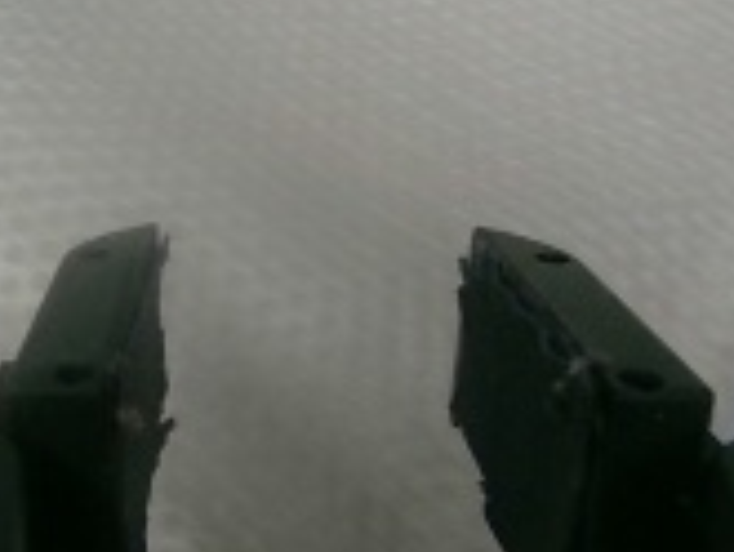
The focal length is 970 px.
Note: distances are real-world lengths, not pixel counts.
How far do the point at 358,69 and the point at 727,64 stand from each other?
6.2cm

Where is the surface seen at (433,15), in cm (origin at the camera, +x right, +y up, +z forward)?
(1.1, 4.6, 17.4)

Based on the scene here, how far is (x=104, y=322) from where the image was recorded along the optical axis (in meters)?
0.081

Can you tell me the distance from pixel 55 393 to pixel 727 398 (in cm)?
10.7

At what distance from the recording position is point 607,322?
3.32 inches

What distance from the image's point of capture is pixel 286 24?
170 millimetres

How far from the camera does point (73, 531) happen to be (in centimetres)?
7.2

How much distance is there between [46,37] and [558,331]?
11.3 centimetres

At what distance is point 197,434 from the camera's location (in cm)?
13.0

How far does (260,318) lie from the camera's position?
143mm

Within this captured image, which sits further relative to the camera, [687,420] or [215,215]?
[215,215]

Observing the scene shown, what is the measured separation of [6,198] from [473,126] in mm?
77

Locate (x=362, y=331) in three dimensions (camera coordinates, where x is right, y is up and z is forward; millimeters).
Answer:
(-1, -8, 140)

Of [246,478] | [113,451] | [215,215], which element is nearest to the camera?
[113,451]

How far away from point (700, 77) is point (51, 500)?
138 mm

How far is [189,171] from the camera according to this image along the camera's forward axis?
15.3 centimetres

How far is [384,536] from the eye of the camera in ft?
0.378

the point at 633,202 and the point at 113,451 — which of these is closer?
the point at 113,451

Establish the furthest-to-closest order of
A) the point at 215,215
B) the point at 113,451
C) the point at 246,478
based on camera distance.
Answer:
the point at 215,215, the point at 246,478, the point at 113,451

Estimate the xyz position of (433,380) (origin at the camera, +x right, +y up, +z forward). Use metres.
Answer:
(0.008, -0.014, 0.133)

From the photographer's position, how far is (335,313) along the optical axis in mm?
144

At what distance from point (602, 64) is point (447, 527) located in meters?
0.091
